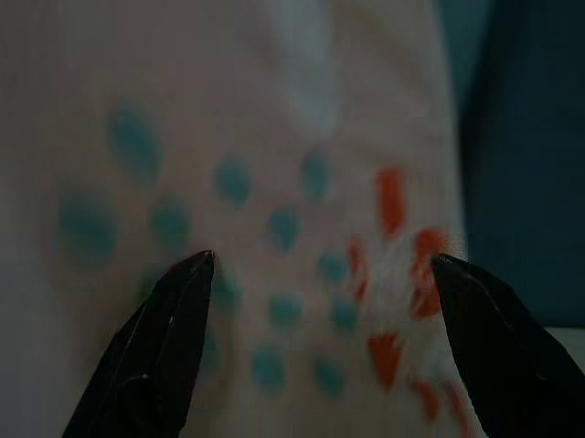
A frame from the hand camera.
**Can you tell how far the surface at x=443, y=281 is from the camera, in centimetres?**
about 10.5 cm

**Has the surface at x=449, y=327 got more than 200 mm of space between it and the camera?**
no

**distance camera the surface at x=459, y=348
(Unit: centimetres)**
about 9.7 cm

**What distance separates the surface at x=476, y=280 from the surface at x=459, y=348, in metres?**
about 0.022 m

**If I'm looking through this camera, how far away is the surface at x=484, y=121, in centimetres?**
about 35.8 cm

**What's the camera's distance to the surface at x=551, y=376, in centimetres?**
about 6.5 cm

